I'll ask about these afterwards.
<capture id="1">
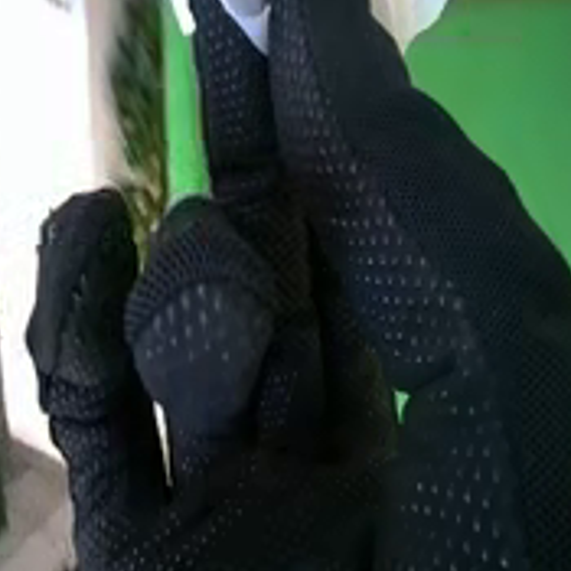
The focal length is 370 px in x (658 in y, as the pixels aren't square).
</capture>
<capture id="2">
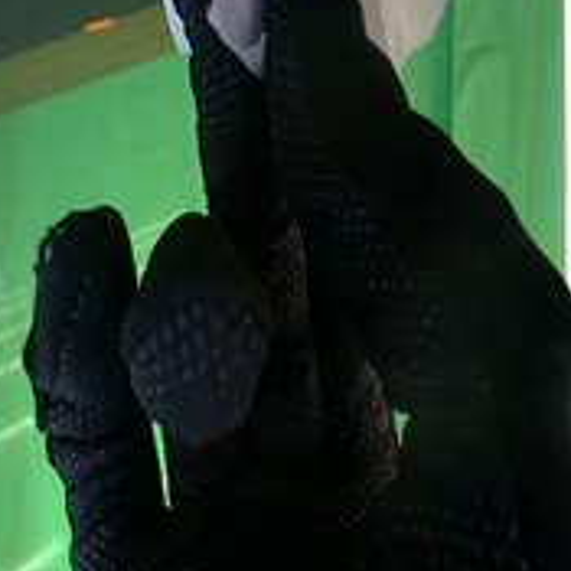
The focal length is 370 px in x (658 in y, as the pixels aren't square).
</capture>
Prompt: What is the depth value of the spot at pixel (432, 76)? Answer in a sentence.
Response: That's 0.86m.

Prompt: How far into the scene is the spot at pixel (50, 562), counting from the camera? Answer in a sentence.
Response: It's about 0.70m away.

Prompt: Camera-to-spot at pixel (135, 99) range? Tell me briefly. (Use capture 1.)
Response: Close to 2.53m.

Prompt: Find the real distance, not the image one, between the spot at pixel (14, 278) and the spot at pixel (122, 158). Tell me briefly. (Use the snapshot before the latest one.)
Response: roughly 1.00m

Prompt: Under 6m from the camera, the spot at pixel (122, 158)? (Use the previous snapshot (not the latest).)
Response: yes

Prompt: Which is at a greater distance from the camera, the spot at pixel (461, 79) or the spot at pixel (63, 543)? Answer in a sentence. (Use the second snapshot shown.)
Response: That would be the spot at pixel (461, 79).

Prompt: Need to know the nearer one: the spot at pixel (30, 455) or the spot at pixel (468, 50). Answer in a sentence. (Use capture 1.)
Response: That's the spot at pixel (468, 50).

